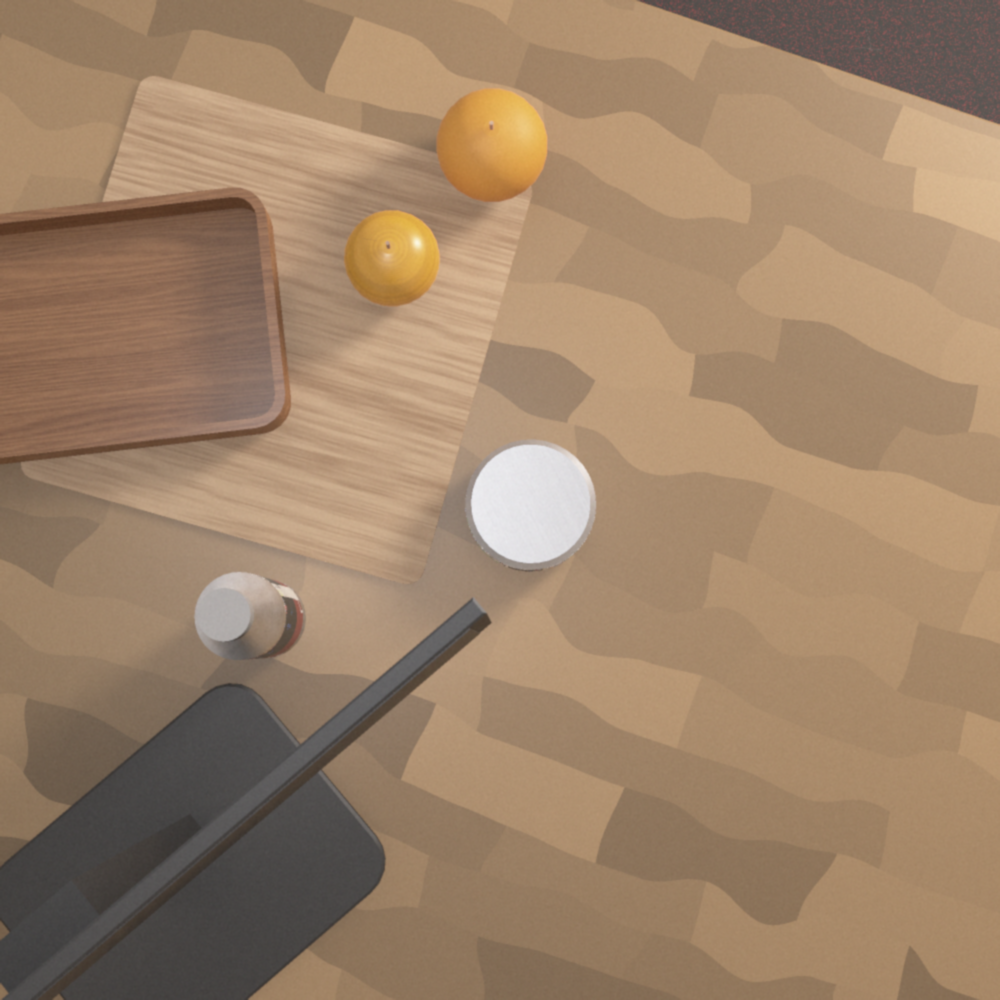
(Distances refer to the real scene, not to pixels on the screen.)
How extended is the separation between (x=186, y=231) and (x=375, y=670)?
1.063 ft

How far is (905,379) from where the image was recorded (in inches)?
39.68

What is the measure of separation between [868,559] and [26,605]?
563 millimetres

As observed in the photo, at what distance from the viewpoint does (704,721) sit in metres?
0.987

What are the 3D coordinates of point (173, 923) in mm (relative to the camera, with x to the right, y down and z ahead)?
(-211, 274, 965)

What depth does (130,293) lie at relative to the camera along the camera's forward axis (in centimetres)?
100.8

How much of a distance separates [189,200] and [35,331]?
0.454 feet

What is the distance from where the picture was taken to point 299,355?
3.305 ft

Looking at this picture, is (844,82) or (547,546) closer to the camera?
(547,546)

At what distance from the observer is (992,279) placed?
1.014 metres

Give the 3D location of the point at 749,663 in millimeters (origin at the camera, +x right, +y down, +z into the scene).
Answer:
(166, 109, 990)

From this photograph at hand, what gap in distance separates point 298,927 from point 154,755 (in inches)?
5.74

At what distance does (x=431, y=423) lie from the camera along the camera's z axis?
1.003 metres

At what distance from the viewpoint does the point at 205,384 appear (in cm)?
100.3

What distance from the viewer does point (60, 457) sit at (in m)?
1.000
